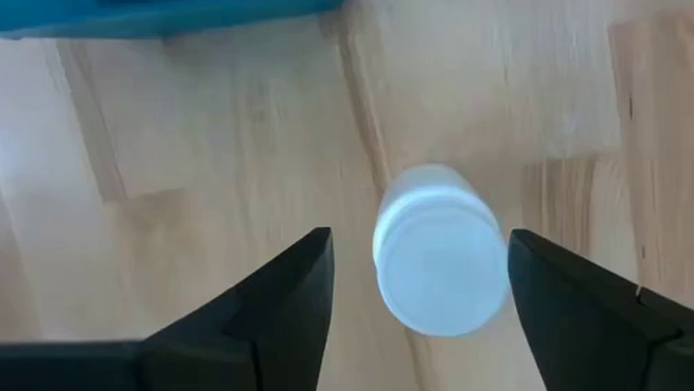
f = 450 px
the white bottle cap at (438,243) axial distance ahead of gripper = 11 millimetres
